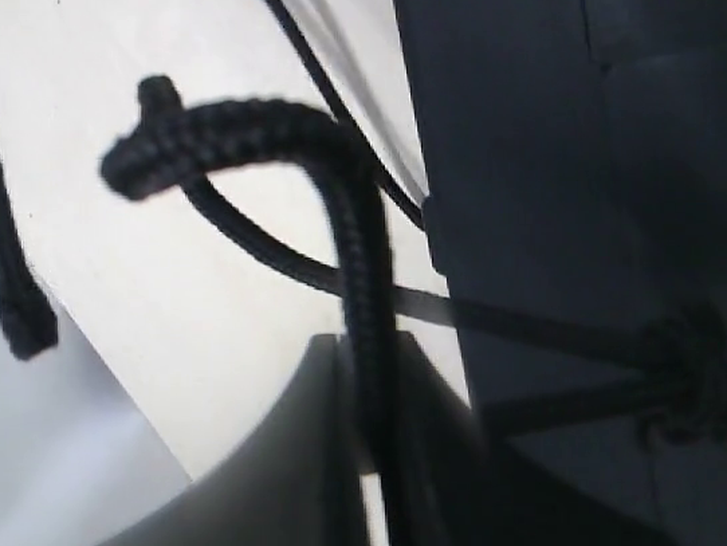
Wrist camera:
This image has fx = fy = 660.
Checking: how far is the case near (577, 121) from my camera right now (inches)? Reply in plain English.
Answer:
Roughly 7.7 inches.
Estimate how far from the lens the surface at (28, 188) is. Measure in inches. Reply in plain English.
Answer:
The camera is 16.8 inches from the surface at (28, 188).
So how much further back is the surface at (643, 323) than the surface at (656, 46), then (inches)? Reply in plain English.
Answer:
Roughly 1.1 inches.
